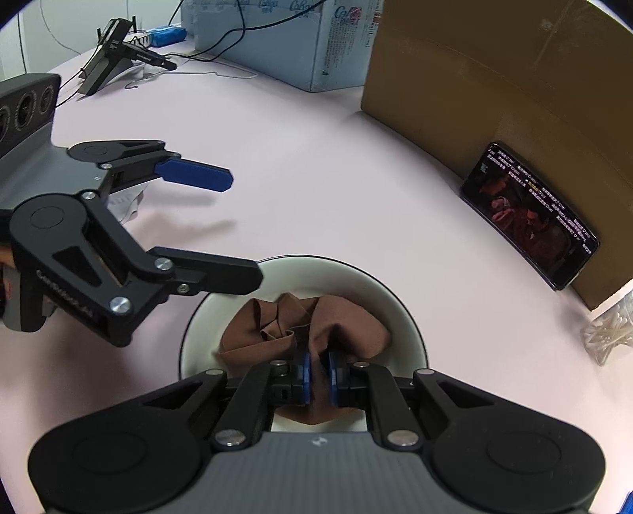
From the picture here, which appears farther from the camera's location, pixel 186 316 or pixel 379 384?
pixel 186 316

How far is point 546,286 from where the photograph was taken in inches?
10.43

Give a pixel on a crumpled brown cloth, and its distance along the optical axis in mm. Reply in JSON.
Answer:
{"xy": [348, 328], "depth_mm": 135}

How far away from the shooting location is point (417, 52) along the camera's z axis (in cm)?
27.1

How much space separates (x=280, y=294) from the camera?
15.5cm

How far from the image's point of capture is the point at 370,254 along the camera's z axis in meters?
0.247

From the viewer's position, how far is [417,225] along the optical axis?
27.6 centimetres

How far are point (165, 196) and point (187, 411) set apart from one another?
9.91 inches

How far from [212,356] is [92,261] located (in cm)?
7.6

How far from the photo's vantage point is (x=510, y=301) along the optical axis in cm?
24.3

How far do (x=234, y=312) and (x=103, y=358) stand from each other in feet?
0.387

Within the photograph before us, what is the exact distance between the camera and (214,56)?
0.511 m

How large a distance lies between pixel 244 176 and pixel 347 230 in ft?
0.394

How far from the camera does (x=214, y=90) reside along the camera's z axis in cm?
39.8

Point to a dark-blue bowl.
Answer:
(412,328)

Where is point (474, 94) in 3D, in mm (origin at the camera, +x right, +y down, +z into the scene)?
(183, -216, 257)

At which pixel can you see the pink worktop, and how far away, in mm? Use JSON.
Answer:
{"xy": [317, 166], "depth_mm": 304}

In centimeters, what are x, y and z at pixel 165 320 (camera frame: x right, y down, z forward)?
(-10.8, 2.9, 19.0)

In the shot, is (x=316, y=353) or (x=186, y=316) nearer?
(x=316, y=353)

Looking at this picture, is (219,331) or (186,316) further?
(186,316)
